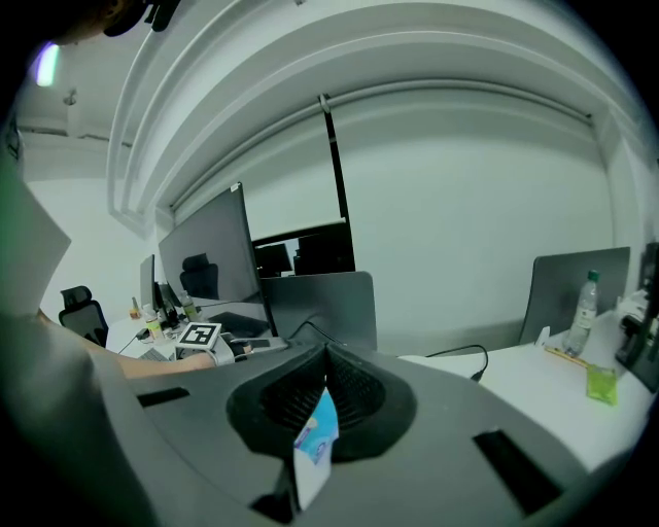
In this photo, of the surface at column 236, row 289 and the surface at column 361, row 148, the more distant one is the surface at column 361, row 148.
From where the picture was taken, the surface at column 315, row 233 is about sixty-seven centimetres away.
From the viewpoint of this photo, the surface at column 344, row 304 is thirty-six centimetres away.
